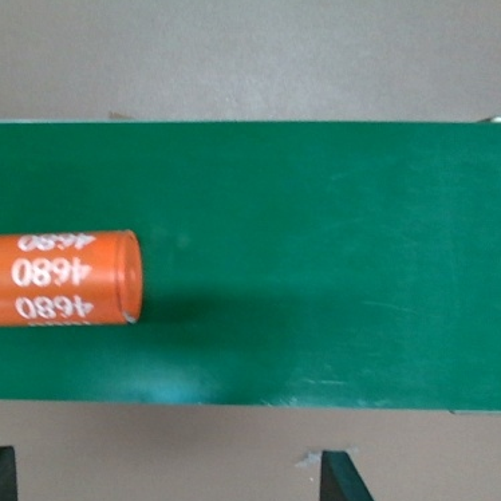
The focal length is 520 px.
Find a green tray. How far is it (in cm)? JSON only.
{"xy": [342, 265], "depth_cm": 26.5}
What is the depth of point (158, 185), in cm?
26.2
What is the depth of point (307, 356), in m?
0.272
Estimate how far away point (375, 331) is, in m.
0.270
